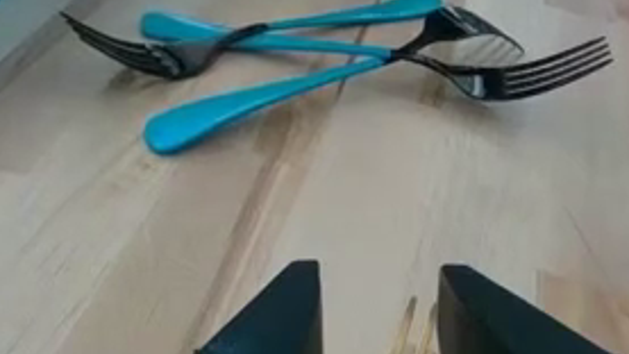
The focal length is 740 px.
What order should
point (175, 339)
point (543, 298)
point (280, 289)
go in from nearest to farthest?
point (280, 289), point (175, 339), point (543, 298)

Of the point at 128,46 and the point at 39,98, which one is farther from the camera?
the point at 128,46

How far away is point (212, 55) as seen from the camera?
319 millimetres

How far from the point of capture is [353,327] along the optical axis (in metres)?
0.224

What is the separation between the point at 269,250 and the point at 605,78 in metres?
0.218

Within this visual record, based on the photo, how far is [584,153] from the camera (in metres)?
0.315

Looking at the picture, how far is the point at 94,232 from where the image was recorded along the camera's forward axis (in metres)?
0.235

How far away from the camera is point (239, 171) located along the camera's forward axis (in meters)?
0.269

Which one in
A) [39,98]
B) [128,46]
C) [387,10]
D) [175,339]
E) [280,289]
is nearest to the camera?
[280,289]

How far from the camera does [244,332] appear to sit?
8.1 centimetres

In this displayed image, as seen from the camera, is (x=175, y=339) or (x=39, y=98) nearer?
(x=175, y=339)

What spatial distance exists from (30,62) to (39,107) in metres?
0.030

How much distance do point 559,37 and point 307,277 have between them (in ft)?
1.091

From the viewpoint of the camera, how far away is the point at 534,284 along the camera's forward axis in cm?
25.1

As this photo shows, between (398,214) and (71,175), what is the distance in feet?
0.378

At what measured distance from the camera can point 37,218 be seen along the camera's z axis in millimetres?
235

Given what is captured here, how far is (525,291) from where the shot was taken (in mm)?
248

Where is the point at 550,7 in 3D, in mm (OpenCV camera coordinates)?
(136, -97, 420)

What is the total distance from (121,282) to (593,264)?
164 mm

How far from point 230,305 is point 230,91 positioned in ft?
0.367

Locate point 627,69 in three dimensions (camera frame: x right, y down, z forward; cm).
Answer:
(16.2, -5.6, 37.9)

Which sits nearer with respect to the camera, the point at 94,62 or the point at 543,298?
the point at 543,298

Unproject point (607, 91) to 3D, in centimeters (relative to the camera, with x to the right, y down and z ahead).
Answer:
(14.3, -4.2, 35.9)
